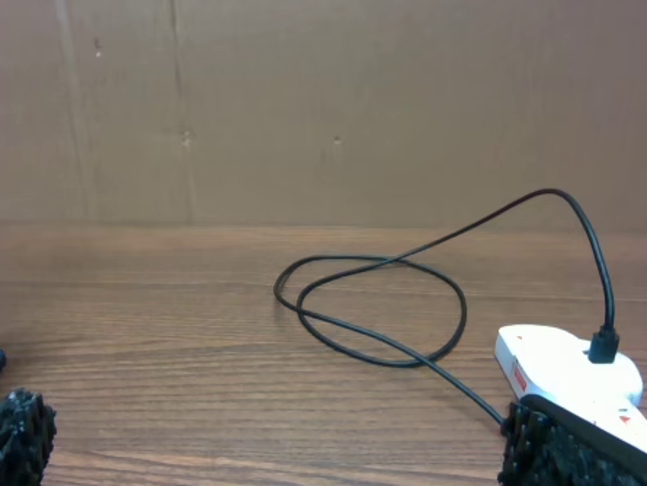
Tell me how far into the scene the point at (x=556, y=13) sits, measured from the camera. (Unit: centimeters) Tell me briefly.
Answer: The distance between the lens and the point at (x=556, y=13) is 53.4 cm.
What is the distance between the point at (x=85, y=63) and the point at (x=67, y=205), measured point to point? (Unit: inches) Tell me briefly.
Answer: Measured in 3D, the distance from the point at (x=85, y=63) to the point at (x=67, y=205) is 7.7 in.
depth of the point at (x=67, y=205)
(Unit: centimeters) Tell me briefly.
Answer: The point at (x=67, y=205) has a depth from the camera of 62.6 cm.
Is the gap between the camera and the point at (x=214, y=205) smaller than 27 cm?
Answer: no
